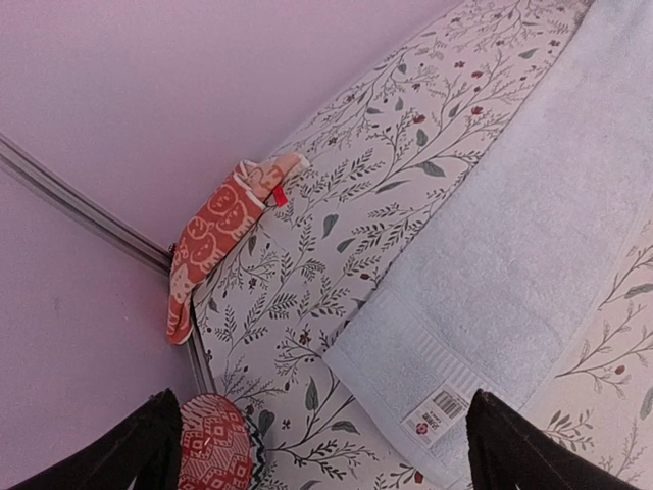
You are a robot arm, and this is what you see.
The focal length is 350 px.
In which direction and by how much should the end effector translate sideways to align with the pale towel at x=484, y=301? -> Right 5.1 inches
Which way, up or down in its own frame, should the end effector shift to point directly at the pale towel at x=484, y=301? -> Down
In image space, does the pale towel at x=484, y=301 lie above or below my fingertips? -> Above
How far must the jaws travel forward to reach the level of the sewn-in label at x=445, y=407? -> 3.7 inches
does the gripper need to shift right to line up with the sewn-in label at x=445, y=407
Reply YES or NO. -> YES
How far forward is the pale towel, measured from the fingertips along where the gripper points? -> 5.9 inches
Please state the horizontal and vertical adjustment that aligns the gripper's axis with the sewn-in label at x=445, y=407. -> Right 3.6 inches, down 5.0 inches
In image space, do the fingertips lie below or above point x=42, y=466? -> Above
